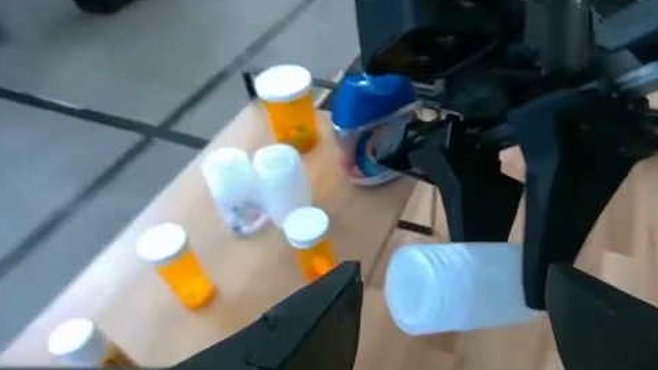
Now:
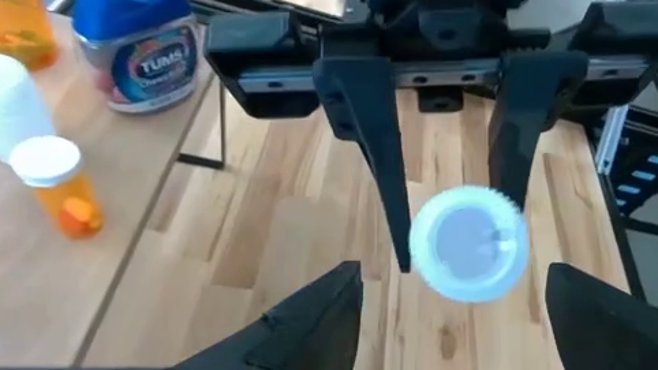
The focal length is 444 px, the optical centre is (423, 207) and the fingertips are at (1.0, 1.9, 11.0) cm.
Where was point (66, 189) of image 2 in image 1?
[316, 250]
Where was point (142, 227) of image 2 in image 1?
[367, 284]
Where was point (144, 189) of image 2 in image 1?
[370, 251]
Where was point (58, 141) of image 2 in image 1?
[313, 210]
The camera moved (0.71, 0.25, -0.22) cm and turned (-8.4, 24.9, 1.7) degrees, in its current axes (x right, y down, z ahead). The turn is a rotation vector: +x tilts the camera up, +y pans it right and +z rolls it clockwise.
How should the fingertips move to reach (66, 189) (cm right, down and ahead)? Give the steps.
Match in image 1: (316, 250)
Lens distortion: small
With the camera's turn undone = (316, 250) rotated by (8.4, -24.9, -1.7) degrees = (72, 193)
Parallax in x = 72 - 66 = 6 px, too small to triangulate
Depth ≈ 22.4 cm
Right of the camera ≈ -18.3 cm
Down from the camera ≈ -0.9 cm
From the fingertips = (right, down, depth) - fingertips = (-18.3, -0.9, 22.4) - (1.0, 1.9, 11.0) = (-19.3, -2.8, 11.4) cm
Between the fingers? no
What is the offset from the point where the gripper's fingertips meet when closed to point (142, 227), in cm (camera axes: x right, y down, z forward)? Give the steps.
Match in image 1: (367, 284)
Lens distortion: small
With the camera's turn undone = (367, 284) rotated by (8.4, -24.9, -1.7) degrees = (149, 229)
Parallax in x = 149 - 142 = 7 px, too small to triangulate
Depth ≈ 27.8 cm
Right of the camera ≈ -17.8 cm
Down from the camera ≈ 1.3 cm
From the fingertips = (right, down, depth) - fingertips = (-17.8, 1.3, 27.8) - (1.0, 1.9, 11.0) = (-18.8, -0.6, 16.8) cm
Between the fingers? no
